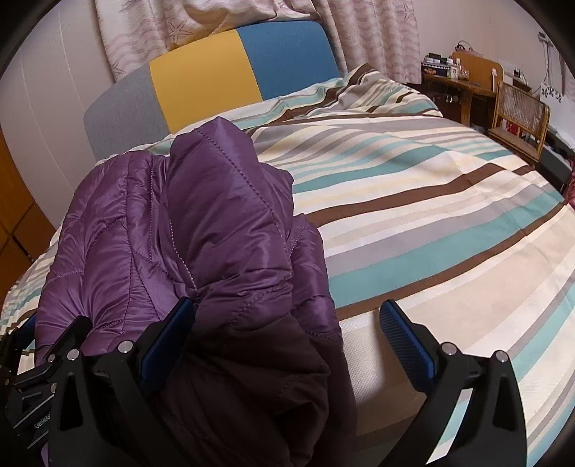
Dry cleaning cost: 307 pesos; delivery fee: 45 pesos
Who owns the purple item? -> The photo can't show who owns it.
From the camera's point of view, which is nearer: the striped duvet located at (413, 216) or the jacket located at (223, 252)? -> the jacket
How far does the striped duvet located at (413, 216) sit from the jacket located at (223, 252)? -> 15.1 centimeters
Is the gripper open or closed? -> The gripper looks open, with its two fingertips well apart.
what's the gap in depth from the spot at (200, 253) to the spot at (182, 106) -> 54.4 centimeters
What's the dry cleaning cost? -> The dry cleaning cost is 307 pesos.
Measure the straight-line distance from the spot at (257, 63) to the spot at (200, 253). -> 87.3 centimeters
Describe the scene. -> A bunched-up, dark purple garment with stitched seams lies on a bed with a striped cover. Behind it are a headboard with colored panels and a patterned curtain. Black gripper parts are visible along the bottom, and a wooden table with small items on it stands in the far corner beside a chair.
